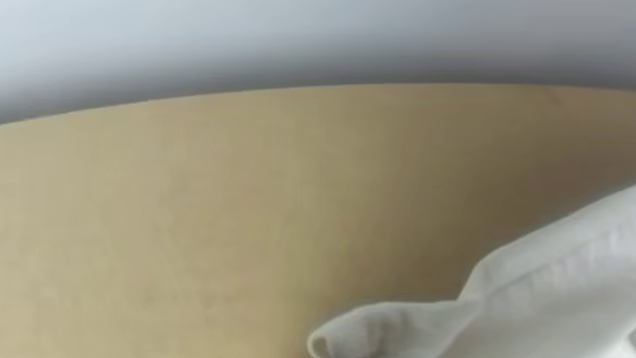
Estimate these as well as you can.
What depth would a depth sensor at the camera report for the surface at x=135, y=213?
Approximately 26.1 cm.
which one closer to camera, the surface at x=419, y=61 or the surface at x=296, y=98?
It's the surface at x=296, y=98.
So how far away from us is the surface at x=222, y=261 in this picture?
Its depth is about 25.2 cm.
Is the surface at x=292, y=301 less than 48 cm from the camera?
yes
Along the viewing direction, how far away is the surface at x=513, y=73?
55.1 cm, roughly.
